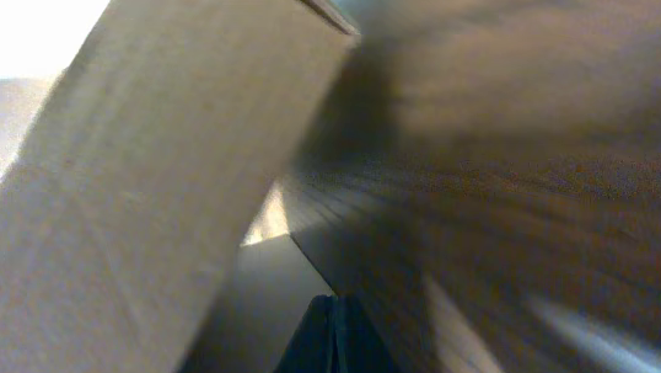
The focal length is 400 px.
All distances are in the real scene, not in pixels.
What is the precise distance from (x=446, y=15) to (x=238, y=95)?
3.7 centimetres

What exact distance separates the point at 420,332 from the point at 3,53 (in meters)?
0.746

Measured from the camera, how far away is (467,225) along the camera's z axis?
76mm

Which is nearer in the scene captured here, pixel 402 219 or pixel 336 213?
pixel 402 219

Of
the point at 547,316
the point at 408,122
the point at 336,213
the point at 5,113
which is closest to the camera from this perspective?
the point at 547,316

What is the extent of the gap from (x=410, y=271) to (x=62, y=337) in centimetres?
7.6

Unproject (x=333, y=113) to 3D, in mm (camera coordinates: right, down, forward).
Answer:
(1, -24, 131)

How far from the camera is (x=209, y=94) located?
0.066 meters

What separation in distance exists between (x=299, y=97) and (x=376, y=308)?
0.094m

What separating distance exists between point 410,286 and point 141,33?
0.282 feet

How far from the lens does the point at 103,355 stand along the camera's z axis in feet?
0.224

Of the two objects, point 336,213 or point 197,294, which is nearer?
point 197,294

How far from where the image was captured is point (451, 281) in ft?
0.283

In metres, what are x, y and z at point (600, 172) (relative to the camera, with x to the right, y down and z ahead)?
(0.032, -0.002, 0.046)

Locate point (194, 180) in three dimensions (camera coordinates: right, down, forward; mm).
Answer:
(-23, -1, 67)

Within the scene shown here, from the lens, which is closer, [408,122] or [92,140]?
[92,140]

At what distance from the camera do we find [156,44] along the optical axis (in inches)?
2.46

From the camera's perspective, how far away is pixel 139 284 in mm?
68

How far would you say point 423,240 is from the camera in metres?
0.095

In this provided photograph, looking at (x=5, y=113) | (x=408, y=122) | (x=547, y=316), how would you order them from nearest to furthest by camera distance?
(x=547, y=316), (x=408, y=122), (x=5, y=113)

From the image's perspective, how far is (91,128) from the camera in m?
0.062

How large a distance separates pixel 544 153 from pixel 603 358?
29 mm

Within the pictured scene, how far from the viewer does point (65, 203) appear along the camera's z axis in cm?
6.3
